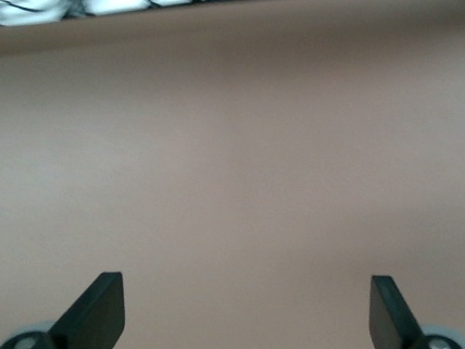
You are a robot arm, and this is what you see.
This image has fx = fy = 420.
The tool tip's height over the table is 0.401 m.
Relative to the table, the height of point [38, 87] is 0.000 m.
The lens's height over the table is 0.571 m.
